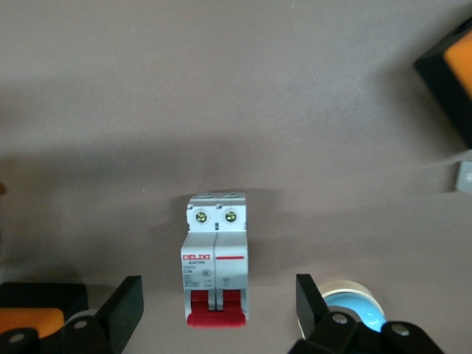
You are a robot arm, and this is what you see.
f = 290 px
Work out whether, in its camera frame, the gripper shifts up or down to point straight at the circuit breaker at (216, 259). up
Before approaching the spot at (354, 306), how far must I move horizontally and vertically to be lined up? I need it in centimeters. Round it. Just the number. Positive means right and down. (9, 4)
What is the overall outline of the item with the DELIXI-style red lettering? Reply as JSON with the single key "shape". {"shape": "rectangular"}
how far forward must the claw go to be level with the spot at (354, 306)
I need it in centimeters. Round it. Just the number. 3
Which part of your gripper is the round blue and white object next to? It is next to the black gripper finger on the right, partly hidden behind it.
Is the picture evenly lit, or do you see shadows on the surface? The lighting is uneven, with soft shadows falling across the grey surface.
